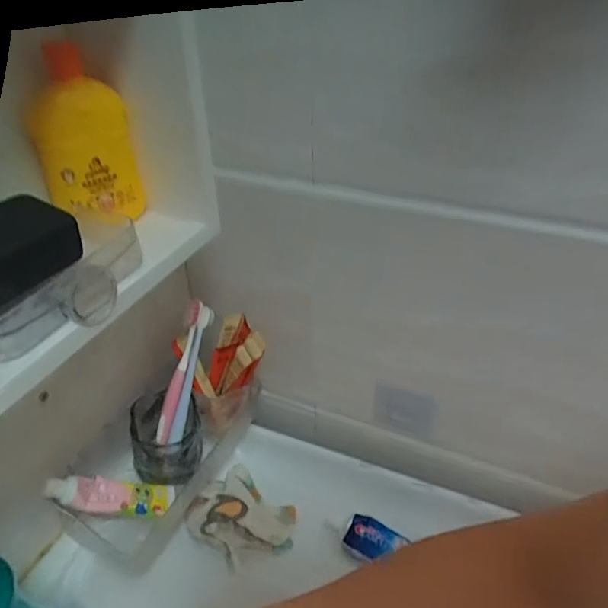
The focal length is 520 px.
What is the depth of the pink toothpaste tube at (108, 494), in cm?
50.6
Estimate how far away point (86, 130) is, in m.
0.357
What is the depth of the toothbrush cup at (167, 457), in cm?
57.0
